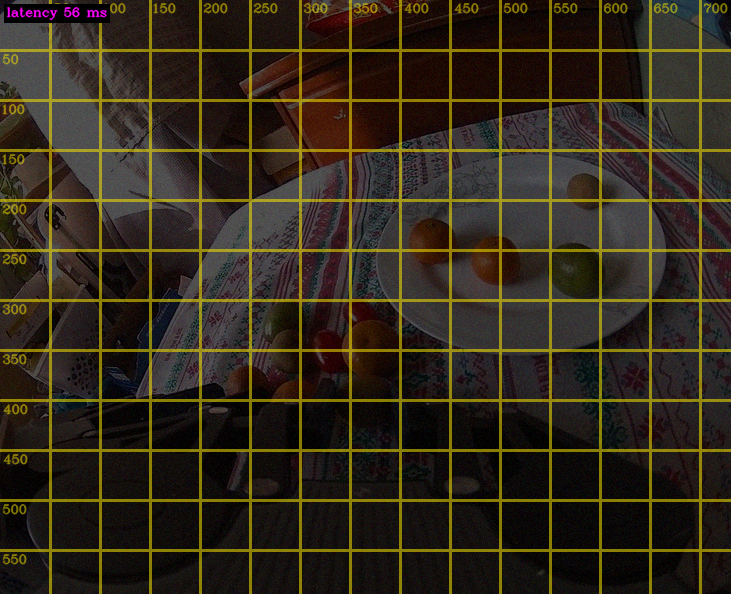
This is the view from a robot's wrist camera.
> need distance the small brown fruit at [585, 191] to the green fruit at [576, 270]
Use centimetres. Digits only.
8.1
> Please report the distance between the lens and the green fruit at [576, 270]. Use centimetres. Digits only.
14.8
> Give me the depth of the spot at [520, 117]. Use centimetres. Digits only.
30.8
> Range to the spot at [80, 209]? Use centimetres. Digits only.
56.3
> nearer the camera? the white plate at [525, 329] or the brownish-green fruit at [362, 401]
brownish-green fruit
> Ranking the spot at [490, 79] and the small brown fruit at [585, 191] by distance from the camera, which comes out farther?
spot at [490, 79]
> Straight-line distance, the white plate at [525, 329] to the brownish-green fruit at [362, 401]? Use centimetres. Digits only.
9.1
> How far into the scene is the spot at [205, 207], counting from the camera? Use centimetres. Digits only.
54.3
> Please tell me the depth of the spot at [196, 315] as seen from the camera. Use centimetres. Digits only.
32.2
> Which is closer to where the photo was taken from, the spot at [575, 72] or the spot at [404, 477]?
spot at [404, 477]
